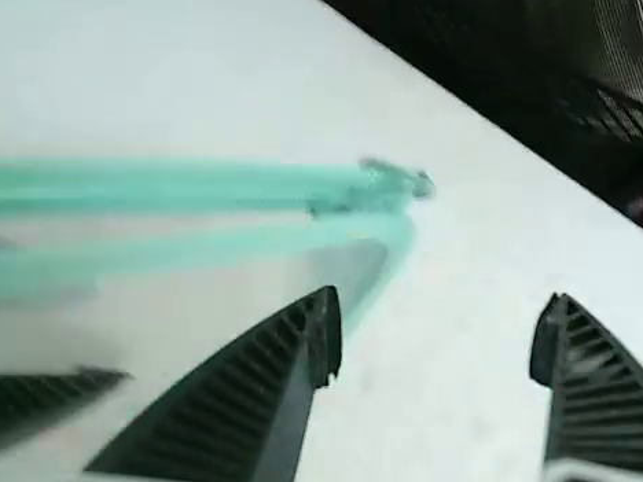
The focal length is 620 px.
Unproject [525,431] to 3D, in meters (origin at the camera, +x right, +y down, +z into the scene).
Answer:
(0.124, 0.116, 0.374)

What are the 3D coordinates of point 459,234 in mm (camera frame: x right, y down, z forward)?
(98, -5, 434)

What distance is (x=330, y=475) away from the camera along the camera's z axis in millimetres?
331

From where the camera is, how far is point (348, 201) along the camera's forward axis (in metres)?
0.421

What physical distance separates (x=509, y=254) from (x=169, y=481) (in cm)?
38.3

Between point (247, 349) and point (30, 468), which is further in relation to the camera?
point (30, 468)

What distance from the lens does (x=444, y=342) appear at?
0.387 m

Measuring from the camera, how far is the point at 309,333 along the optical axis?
0.122 meters

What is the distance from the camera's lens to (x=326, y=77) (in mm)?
474

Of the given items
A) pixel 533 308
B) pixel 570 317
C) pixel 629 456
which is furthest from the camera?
pixel 533 308

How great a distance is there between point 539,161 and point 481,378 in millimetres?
206

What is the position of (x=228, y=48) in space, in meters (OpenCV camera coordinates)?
(-0.069, -0.143, 0.463)

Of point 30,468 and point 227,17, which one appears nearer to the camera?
point 30,468

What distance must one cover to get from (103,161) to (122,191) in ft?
0.080

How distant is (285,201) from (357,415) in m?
0.142

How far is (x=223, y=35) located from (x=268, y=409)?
1.359ft

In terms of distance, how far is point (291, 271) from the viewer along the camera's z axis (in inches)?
15.06

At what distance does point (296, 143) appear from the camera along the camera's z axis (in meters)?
0.433

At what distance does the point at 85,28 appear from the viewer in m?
0.437

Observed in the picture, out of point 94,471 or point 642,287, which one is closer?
point 94,471

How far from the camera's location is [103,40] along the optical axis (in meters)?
0.435

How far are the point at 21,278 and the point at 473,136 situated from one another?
331mm

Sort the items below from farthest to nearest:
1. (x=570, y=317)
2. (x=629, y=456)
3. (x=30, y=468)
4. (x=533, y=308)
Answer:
1. (x=533, y=308)
2. (x=30, y=468)
3. (x=570, y=317)
4. (x=629, y=456)
